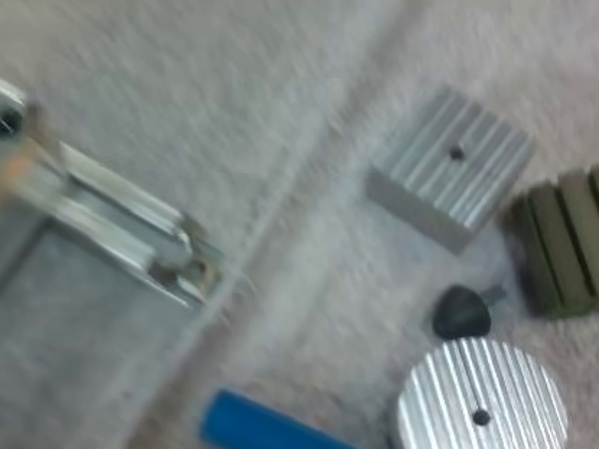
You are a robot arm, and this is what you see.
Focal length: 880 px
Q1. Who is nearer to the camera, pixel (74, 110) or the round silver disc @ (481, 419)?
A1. The round silver disc @ (481, 419).

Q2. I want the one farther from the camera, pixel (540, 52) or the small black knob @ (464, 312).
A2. Pixel (540, 52).

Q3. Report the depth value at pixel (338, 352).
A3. 28.6 centimeters.

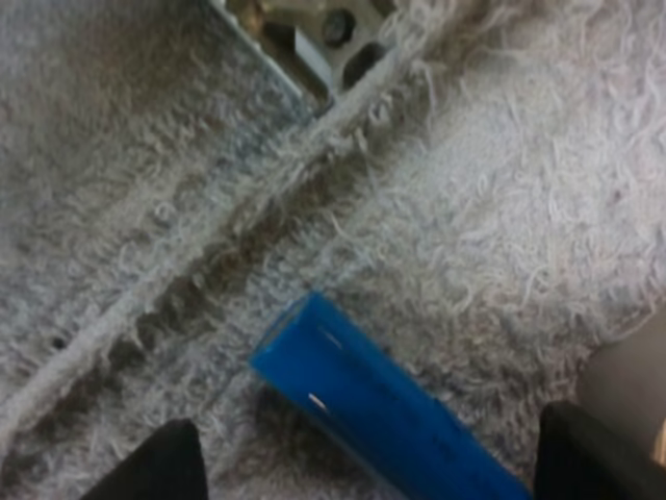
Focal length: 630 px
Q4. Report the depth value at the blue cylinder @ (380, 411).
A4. 10.7 centimeters.

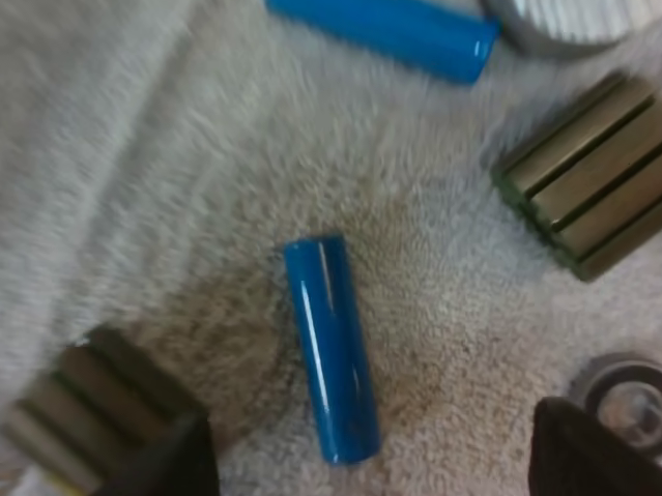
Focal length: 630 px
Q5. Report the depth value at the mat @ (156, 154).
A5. 18.4 centimeters.

